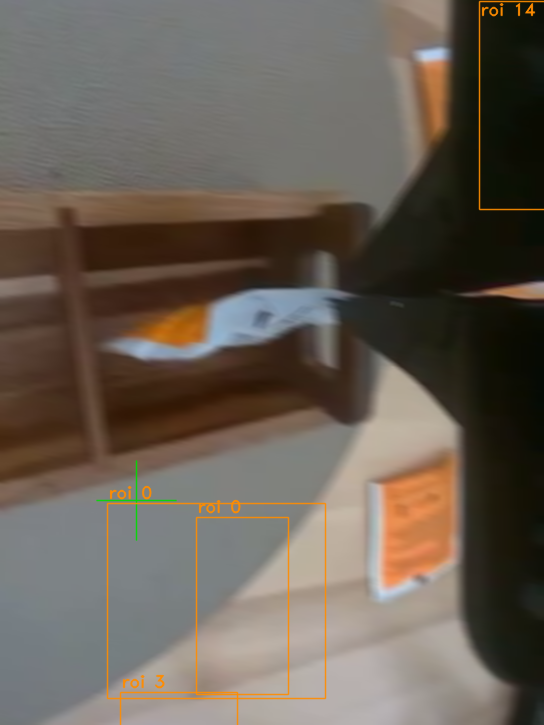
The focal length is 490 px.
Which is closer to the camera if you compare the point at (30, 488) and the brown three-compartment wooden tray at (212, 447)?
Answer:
point at (30, 488)
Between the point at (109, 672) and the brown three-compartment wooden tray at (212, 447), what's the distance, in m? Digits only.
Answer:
0.130
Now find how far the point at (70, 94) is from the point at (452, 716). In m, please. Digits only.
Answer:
0.434
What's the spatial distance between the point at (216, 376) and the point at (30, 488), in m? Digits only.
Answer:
0.074
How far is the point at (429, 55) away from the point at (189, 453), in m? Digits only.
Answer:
0.201
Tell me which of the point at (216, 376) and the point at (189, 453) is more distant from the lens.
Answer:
point at (216, 376)
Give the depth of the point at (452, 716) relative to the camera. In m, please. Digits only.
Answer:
0.351
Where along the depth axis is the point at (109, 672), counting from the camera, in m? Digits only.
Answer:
0.210
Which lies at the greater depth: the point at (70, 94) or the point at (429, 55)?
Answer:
point at (429, 55)
